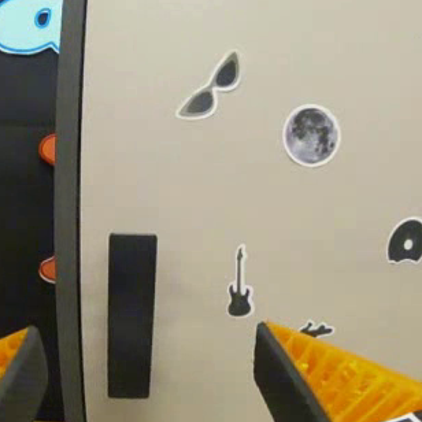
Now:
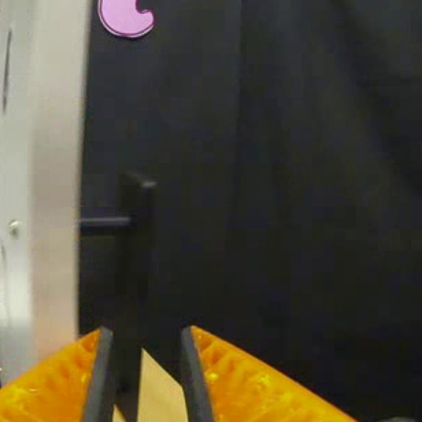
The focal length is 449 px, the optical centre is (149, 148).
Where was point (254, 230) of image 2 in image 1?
out of view
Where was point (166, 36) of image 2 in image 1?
out of view
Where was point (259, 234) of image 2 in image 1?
out of view
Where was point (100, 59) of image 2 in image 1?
hidden
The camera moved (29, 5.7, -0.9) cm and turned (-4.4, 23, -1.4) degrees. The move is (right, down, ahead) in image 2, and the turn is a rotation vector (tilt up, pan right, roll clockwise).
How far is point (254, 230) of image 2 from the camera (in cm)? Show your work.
Same point in image 1: out of view, so can't triangulate
Estimated depth ≈ 113.3 cm
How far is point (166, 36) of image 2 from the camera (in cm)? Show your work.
Same point in image 1: out of view, so can't triangulate
Estimated depth ≈ 111.5 cm
